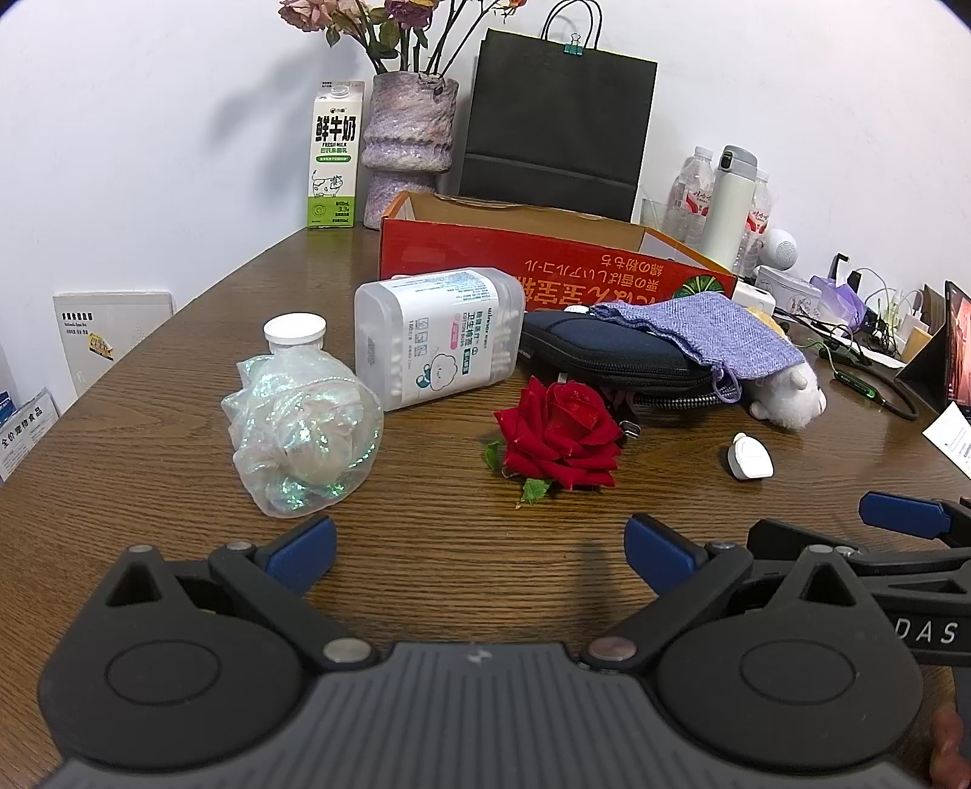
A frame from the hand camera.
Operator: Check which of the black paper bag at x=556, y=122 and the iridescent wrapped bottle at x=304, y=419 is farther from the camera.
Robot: The black paper bag is further.
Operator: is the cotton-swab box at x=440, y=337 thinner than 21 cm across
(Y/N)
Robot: Y
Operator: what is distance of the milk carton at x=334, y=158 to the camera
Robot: The depth is 56.4 cm.
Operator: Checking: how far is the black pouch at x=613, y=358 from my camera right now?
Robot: 20.3 cm or so.
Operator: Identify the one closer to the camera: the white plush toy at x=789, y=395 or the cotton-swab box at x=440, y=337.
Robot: the cotton-swab box
